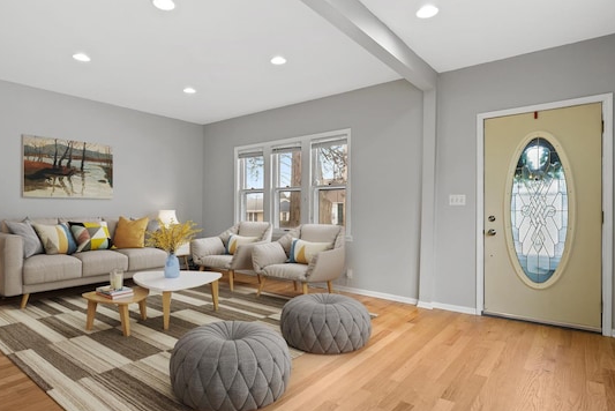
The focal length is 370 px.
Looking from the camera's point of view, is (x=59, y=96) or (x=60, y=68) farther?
(x=59, y=96)

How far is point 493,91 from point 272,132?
3.02 metres

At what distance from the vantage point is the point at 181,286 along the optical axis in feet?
10.6

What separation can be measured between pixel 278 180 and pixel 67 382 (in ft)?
13.1

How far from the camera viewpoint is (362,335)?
9.38ft

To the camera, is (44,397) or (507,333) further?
(507,333)

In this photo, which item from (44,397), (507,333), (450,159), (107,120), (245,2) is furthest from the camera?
(107,120)

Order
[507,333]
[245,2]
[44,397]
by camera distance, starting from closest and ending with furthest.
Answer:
1. [44,397]
2. [245,2]
3. [507,333]

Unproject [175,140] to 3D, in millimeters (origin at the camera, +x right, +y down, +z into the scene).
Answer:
(-2270, -1120, 6231)

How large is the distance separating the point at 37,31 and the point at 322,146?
3406 millimetres

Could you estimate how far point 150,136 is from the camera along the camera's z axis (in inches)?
230

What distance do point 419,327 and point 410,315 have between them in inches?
14.5

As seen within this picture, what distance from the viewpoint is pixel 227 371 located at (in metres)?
1.88

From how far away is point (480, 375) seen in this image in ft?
8.22

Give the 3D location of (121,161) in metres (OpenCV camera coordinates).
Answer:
(-2.83, -0.68, 5.46)

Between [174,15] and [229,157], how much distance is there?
3.45 metres

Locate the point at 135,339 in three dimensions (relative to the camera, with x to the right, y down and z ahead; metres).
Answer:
(-1.38, 1.08, 2.88)

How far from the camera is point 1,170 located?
4268 millimetres

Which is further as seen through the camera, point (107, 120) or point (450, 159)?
point (107, 120)

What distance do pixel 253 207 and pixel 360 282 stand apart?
2.28m

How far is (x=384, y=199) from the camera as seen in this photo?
15.0 feet

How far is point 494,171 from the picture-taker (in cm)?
388

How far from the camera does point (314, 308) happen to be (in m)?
2.81
